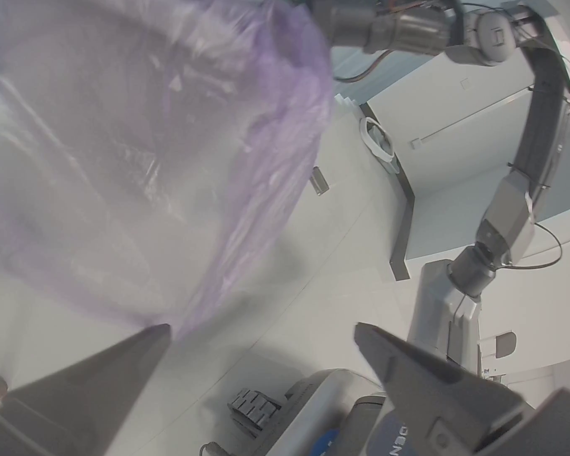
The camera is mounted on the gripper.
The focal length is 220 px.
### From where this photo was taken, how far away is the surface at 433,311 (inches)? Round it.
12

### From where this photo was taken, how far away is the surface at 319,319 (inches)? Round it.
27

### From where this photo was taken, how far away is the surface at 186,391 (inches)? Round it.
14

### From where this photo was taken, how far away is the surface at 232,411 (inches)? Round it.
16

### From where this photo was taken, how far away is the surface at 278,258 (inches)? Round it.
25

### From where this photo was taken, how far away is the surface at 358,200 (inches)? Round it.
46

